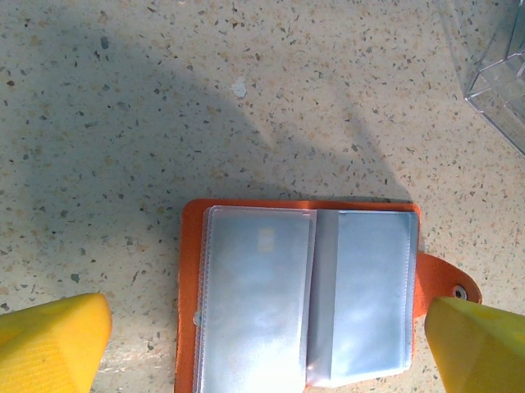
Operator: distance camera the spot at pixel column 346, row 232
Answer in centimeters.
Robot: 16.9
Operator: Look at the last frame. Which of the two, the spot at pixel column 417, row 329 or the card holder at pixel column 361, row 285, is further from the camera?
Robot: spot at pixel column 417, row 329
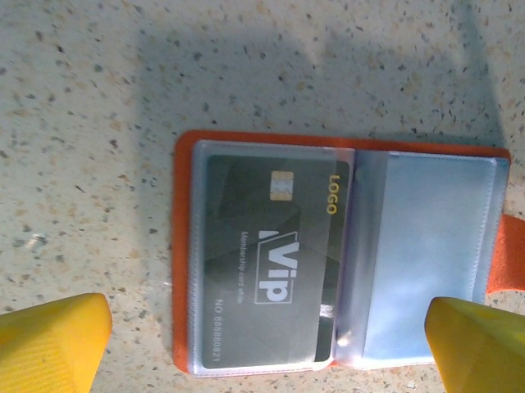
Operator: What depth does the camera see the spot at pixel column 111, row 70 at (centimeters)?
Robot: 11.2
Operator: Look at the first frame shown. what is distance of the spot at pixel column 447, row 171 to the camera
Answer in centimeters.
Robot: 20.6
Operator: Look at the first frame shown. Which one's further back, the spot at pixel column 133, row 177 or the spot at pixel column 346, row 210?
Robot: spot at pixel column 346, row 210
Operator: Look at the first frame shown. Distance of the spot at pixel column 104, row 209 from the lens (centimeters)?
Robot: 14.3
